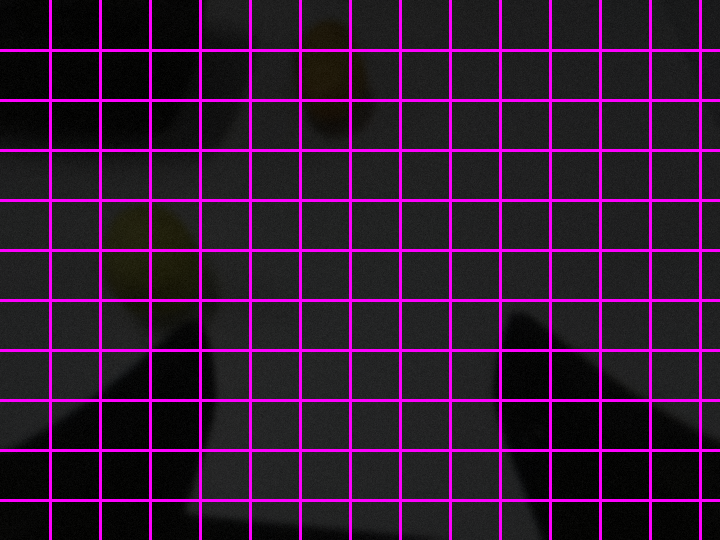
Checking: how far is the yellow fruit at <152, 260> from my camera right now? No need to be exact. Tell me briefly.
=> 36 centimeters or so.
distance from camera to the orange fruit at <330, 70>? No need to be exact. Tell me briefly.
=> About 48 centimeters.
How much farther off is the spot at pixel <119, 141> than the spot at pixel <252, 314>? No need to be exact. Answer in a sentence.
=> Depth difference is 11 centimeters.
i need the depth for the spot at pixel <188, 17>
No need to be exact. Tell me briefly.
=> Close to 50 centimeters.
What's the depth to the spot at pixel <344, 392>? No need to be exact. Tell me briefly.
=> Estimated at 36 centimeters.
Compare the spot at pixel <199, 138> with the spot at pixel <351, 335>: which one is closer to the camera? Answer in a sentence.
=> It looks like the spot at pixel <351, 335> is nearer.
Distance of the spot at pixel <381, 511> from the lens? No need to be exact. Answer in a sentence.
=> I'd estimate 31 centimeters.
